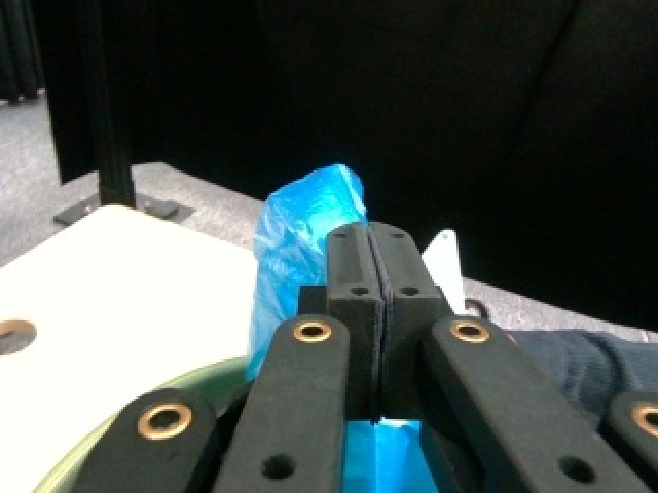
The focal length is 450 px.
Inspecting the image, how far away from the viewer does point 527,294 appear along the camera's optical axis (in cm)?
141.7

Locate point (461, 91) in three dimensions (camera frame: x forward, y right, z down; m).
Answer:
(1.140, 0.338, -0.396)

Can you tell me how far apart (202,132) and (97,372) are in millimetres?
1187

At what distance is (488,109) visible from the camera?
1.141 m

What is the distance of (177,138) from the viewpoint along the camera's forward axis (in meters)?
1.516

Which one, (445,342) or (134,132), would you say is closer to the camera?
(445,342)

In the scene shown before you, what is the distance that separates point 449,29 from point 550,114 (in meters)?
0.323

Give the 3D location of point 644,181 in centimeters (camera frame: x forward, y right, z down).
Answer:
(112.5, 79.3, -16.3)

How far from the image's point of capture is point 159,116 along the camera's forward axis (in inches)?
58.15

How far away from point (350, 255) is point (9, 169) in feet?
6.894

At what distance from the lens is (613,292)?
1325 mm

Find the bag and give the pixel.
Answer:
[299, 247]

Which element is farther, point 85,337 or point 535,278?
point 535,278

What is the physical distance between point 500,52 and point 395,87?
265 millimetres

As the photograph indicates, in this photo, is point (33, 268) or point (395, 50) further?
point (395, 50)

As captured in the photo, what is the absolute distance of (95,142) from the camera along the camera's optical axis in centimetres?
139.3

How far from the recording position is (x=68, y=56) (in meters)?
1.241

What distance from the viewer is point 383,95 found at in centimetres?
120.7
